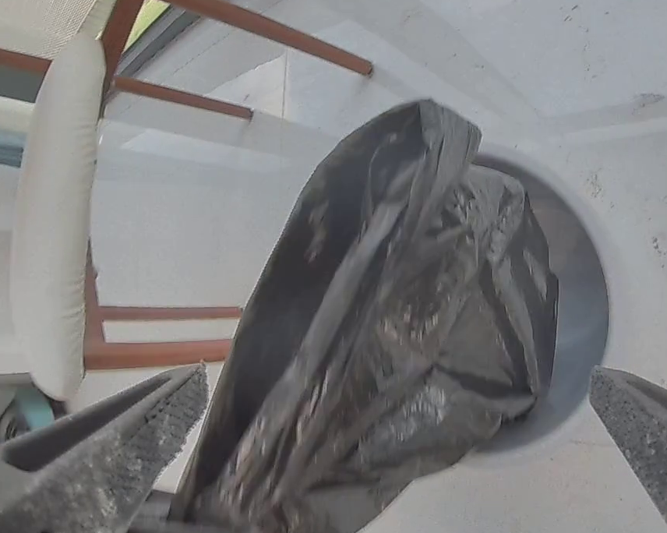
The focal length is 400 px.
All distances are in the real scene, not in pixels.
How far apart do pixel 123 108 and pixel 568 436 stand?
69.79 inches

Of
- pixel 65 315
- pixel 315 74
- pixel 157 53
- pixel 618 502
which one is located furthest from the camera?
pixel 157 53

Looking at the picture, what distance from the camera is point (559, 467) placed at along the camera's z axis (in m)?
0.438

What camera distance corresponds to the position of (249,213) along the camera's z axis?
851 millimetres

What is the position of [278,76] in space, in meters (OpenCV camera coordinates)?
(-0.125, -0.388, 0.782)

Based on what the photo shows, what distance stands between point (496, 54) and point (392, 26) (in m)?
0.204

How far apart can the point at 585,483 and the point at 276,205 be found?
67.8cm

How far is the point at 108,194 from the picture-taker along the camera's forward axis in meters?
1.603

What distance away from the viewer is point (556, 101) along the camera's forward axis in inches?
16.04

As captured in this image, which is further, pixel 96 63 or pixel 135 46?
pixel 135 46

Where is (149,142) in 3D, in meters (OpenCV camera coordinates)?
(-0.631, -0.388, 1.275)

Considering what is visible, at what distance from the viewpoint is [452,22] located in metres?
0.497

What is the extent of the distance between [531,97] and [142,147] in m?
1.292

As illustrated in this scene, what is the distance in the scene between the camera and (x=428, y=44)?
0.530 meters

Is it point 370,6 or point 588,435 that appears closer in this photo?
point 588,435

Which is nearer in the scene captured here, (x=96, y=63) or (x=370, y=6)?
(x=96, y=63)

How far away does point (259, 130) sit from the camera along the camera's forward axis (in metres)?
0.825

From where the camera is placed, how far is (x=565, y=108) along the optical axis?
1.315ft

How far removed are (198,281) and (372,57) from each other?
0.688 meters

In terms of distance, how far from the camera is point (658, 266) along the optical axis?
347 mm

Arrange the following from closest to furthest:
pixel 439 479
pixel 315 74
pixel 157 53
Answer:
pixel 439 479
pixel 315 74
pixel 157 53

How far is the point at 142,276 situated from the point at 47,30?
921 mm

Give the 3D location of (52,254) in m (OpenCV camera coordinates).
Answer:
(-0.242, -0.001, 0.319)
